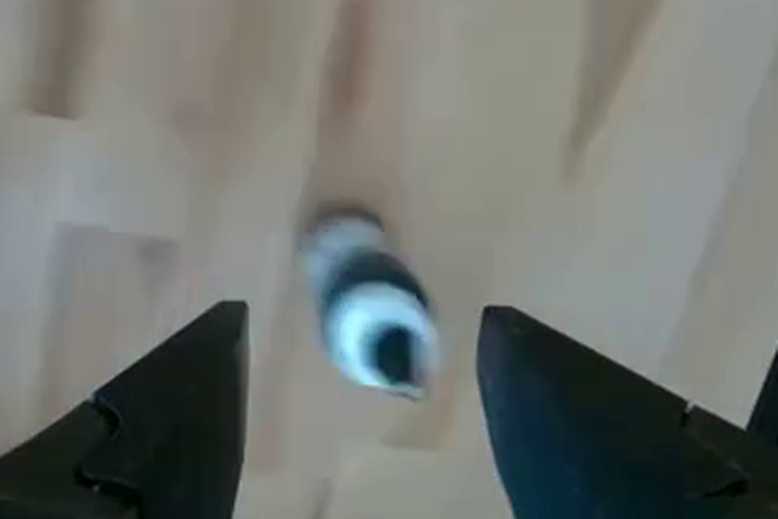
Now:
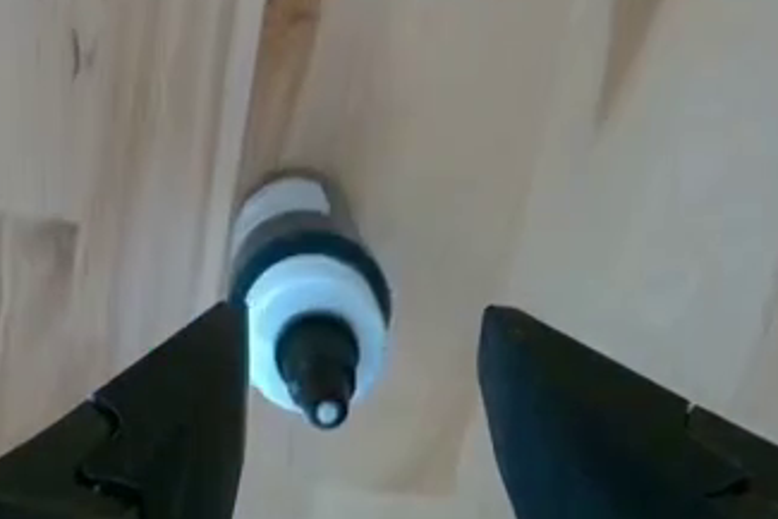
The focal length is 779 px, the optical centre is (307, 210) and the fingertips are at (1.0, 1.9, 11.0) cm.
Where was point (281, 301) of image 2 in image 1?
[361, 314]
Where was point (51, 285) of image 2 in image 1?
[151, 288]
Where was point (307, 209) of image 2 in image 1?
[363, 239]
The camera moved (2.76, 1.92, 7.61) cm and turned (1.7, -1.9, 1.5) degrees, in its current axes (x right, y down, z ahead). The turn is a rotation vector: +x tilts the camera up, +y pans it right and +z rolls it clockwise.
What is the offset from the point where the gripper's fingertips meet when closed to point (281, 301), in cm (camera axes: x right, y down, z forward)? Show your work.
Match in image 1: (361, 314)
Lens distortion: small
Corrected for the turn = (361, 314) rotated by (-1.7, 1.9, -1.5) degrees = (390, 336)
Shift in x = 390 - 281 = 109 px
Pixels from centre = 390 - 307 = 83 px
Depth = (focal length · move right - pixels from centre · move ahead) / shift = (779 · 2.76 - 83 · 7.61) / 109 = (2150.04 - 631.63) / 109 = 1518.41 / 109 = 13.9 cm
Right of the camera = (x - centre x) · depth / focal length = (281 - 307) · 13.9 / 779 = -0.5 cm
Down from the camera = (y - centre y) · depth / focal length = (301 - 210) · 13.9 / 779 = 1.6 cm
Offset = (right, down, depth) - fingertips = (-0.5, 1.6, 13.9) - (1.0, 1.9, 11.0) = (-1.5, -0.3, 2.9) cm
Between the fingers? no
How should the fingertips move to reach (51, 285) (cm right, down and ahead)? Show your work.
Match in image 1: (151, 288)
Lens distortion: small
Corrected for the turn = (151, 288) rotated by (-1.7, 1.9, -1.5) degrees = (180, 315)
Shift in x = 180 - 51 = 129 px
Pixels from centre = 180 - 307 = -127 px
Depth = (focal length · move right - pixels from centre · move ahead) / shift = (779 · 2.76 - (-127) · 7.61) / 129 = (2150.04 - (-966.47)) / 129 = 3116.51 / 129 = 24.2 cm
Right of the camera = (x - centre x) · depth / focal length = (51 - 307) · 24.2 / 779 = -8.0 cm
Down from the camera = (y - centre y) · depth / focal length = (285 - 210) · 24.2 / 779 = 2.3 cm
Offset = (right, down, depth) - fingertips = (-8.0, 2.3, 24.2) - (1.0, 1.9, 11.0) = (-9.0, 0.4, 13.2) cm
Between the fingers? no
